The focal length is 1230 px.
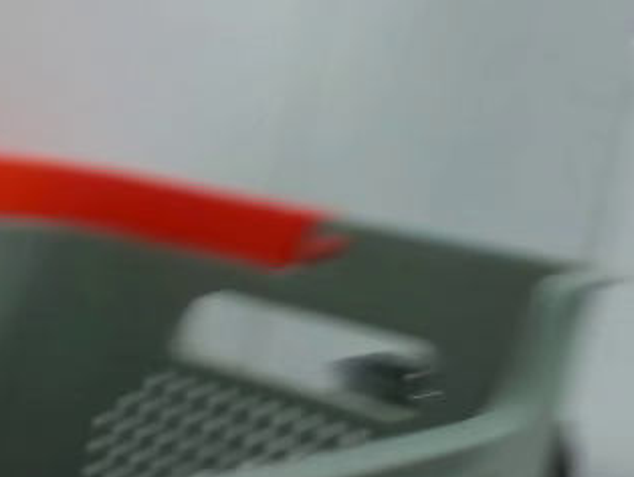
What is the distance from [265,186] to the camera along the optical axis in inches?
25.23

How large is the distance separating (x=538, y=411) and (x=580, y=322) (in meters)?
0.028

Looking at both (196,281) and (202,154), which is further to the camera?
(202,154)

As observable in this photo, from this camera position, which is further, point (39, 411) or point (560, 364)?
point (39, 411)

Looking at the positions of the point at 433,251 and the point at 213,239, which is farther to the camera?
the point at 213,239

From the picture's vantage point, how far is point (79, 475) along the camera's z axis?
19.30 inches

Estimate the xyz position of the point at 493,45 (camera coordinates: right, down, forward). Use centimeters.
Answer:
(11.3, -12.3, 79.9)

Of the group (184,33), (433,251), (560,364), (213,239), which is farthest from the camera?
(184,33)

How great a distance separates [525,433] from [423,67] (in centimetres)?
43.6

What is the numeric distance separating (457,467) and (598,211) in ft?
2.334

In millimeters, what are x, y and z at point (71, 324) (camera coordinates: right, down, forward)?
(-99, 34, 491)

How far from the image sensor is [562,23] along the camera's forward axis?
2.843 ft

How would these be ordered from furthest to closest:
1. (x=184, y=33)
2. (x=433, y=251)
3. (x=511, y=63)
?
(x=511, y=63)
(x=184, y=33)
(x=433, y=251)

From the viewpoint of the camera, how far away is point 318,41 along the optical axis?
0.655 metres

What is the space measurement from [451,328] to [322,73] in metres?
0.282

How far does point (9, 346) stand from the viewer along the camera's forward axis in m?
0.487

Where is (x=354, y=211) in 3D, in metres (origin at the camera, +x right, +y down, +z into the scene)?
(0.021, -0.016, 0.708)

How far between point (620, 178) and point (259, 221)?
22.51 inches

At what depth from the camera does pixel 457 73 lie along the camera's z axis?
770 mm

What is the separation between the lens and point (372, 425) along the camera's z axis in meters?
0.430

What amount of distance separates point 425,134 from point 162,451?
0.340 meters

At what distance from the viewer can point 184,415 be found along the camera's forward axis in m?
0.473

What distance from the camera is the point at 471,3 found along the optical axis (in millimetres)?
767
